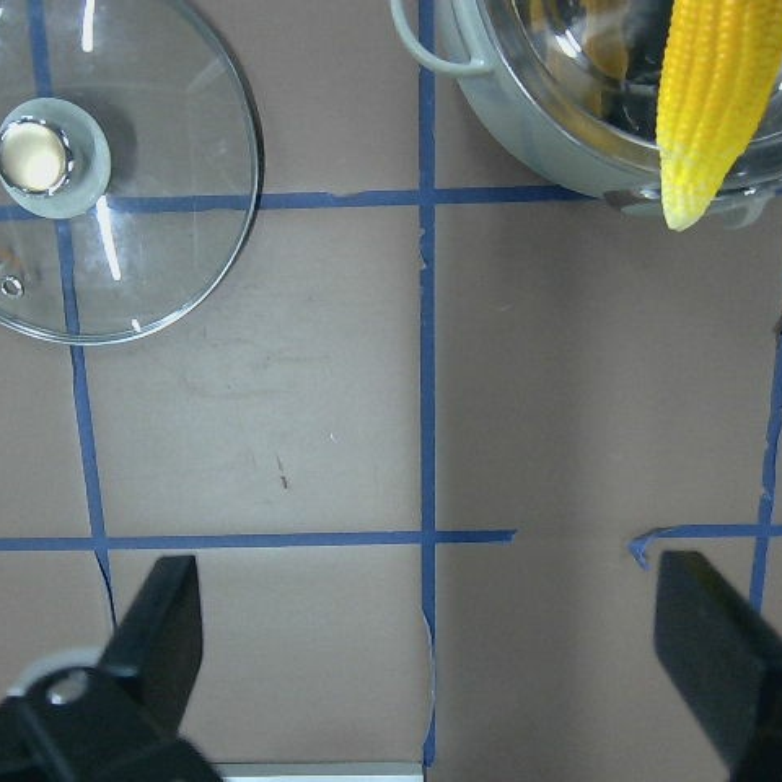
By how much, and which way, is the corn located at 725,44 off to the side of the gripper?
Just about 0.103 metres right.

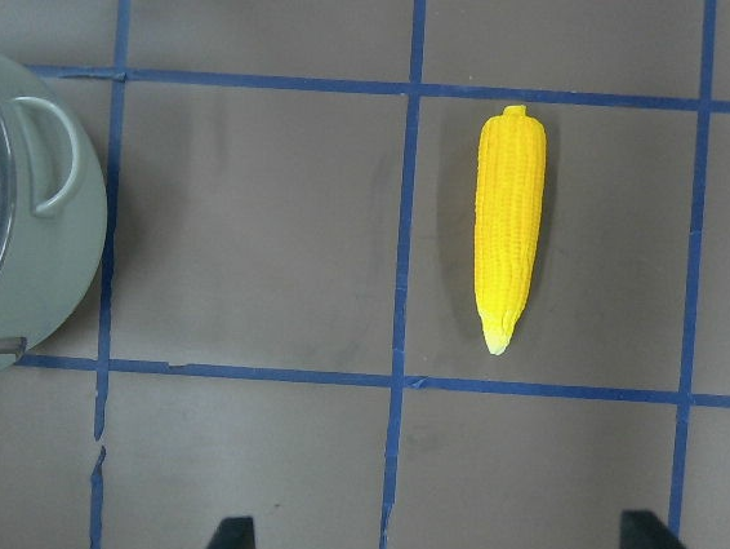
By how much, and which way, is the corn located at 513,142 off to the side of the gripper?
Just about 0.078 metres right.

